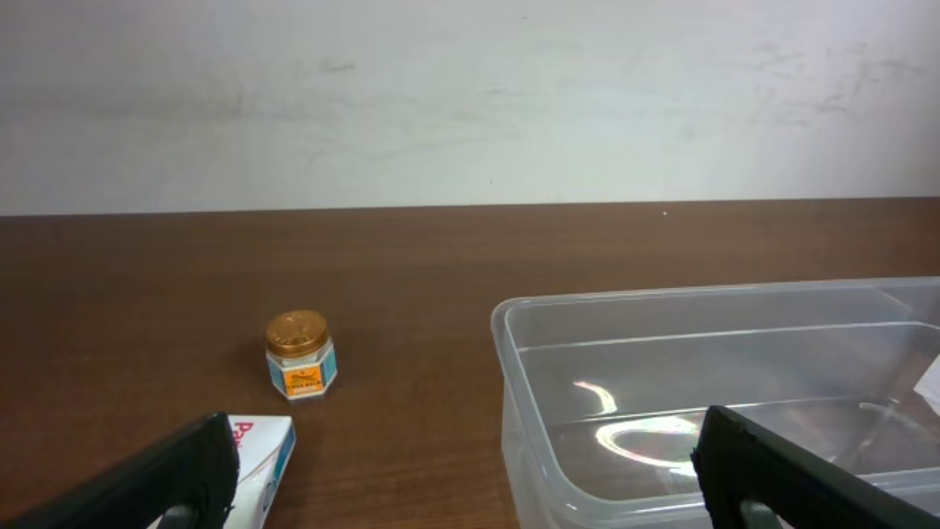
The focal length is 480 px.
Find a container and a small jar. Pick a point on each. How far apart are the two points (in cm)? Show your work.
Container: at (808, 353), depth ≈ 33.0 cm
Small jar: at (301, 354), depth ≈ 30.5 cm
Gap across the image ≈ 34.4 cm
Depth gap = 33.0 - 30.5 = 2.5 cm
Total distance = sqrt(gap across the image^2 + depth gap^2) = sqrt(34.4^2 + 2.5^2) = 34.5 cm
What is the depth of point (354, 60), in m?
0.53
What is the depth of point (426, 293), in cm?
44.6
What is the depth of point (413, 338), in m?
0.39
